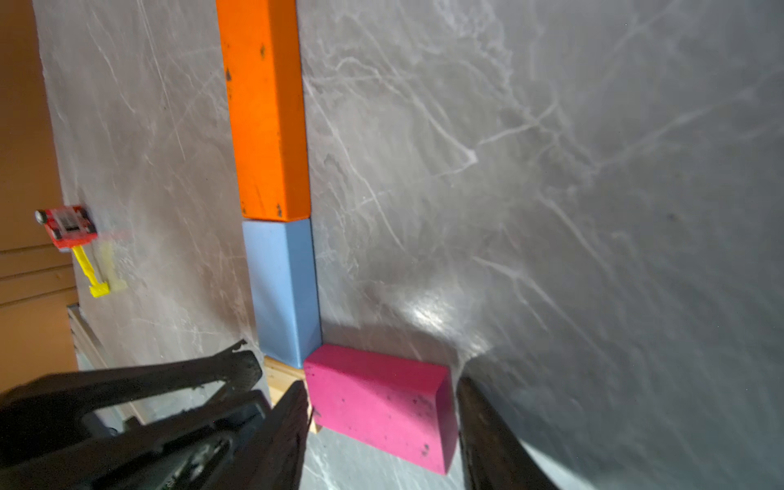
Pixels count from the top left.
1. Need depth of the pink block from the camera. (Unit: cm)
approximately 9.7 cm
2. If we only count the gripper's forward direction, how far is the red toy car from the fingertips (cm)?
approximately 18.1 cm
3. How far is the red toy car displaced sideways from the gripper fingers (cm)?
31.1 cm left
